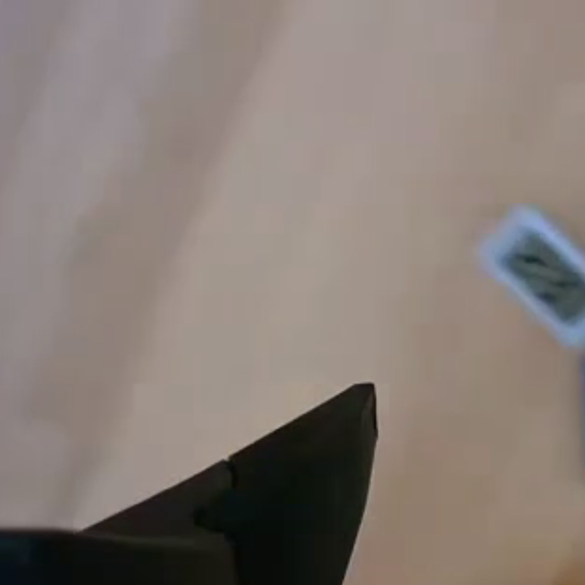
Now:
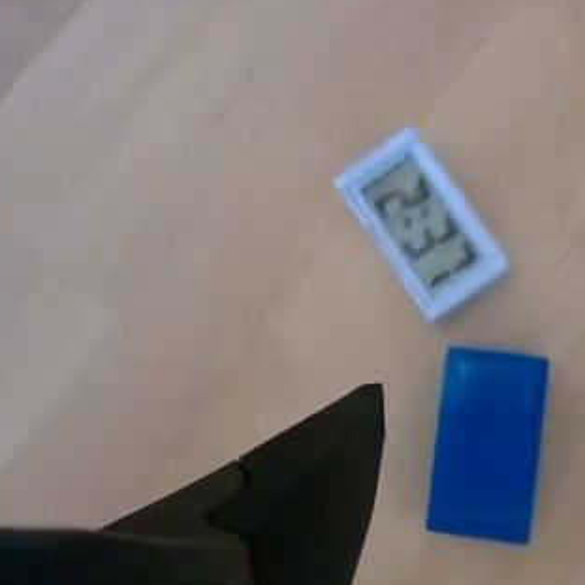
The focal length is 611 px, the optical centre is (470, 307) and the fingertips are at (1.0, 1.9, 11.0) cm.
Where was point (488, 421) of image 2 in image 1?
out of view
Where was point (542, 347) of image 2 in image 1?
out of view
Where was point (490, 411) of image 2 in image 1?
out of view
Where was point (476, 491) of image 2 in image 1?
out of view
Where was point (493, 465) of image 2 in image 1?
out of view
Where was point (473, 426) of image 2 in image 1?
out of view
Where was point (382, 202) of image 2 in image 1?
[519, 266]
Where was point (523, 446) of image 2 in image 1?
out of view
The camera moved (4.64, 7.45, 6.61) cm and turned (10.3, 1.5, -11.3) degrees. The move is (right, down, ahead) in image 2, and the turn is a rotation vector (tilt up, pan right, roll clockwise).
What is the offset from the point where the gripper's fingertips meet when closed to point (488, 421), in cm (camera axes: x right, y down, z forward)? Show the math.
Same point in image 1: out of view, so can't triangulate
Estimated depth ≈ 20.6 cm
Right of the camera = (x − centre x) × depth ÷ focal length = (488 − 470) × 20.6 ÷ 611 = 0.6 cm
Down from the camera = (y − centre y) × depth ÷ focal length = (421 − 307) × 20.6 ÷ 611 = 3.8 cm
Offset = (right, down, depth) − fingertips = (0.6, 3.8, 20.6) − (1.0, 1.9, 11.0) = (-0.4, 1.9, 9.6) cm
Between the fingers? no
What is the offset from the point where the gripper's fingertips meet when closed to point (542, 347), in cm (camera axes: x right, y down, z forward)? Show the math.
Same point in image 1: out of view, so can't triangulate
Estimated depth ≈ 22.6 cm
Right of the camera = (x − centre x) × depth ÷ focal length = (542 − 470) × 22.6 ÷ 611 = 2.7 cm
Down from the camera = (y − centre y) × depth ÷ focal length = (347 − 307) × 22.6 ÷ 611 = 1.5 cm
Offset = (right, down, depth) − fingertips = (2.7, 1.5, 22.6) − (1.0, 1.9, 11.0) = (1.7, -0.4, 11.6) cm
Between the fingers? no
